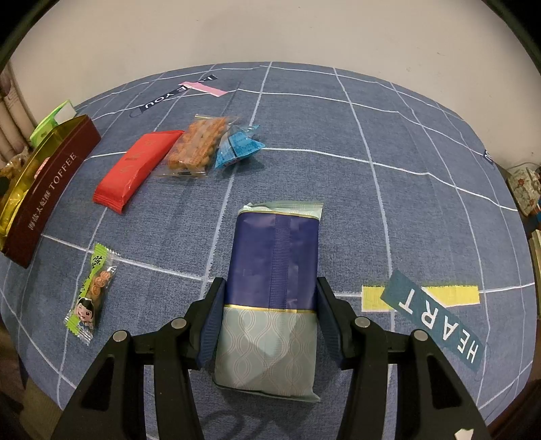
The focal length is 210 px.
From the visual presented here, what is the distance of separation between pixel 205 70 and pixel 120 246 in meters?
0.37

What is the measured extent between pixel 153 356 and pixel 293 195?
139 mm

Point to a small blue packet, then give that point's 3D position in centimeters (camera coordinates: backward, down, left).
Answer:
(237, 150), at (-15.3, -6.2, 2.6)

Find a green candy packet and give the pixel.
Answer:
[91,291]

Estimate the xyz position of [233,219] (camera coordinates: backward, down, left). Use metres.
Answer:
(-0.148, -0.007, 0.027)

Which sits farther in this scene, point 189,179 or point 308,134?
point 308,134

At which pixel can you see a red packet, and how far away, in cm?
(139, 169), 15.8 cm

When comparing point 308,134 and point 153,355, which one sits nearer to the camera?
point 153,355

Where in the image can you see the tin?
[51, 189]

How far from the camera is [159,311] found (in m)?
0.12

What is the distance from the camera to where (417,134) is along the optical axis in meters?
0.21

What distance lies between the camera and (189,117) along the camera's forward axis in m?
0.22

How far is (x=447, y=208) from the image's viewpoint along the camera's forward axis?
0.16 m

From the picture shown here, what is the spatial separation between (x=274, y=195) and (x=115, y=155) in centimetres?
20.9

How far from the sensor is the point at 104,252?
0.413 ft

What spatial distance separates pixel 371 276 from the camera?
127 mm

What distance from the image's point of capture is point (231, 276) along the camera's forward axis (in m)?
0.11

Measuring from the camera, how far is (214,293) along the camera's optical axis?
97mm

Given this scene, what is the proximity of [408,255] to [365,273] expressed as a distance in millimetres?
44

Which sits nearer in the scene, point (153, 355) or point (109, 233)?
point (153, 355)

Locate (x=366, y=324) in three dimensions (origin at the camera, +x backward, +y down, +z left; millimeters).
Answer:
(-72, 39, -39)
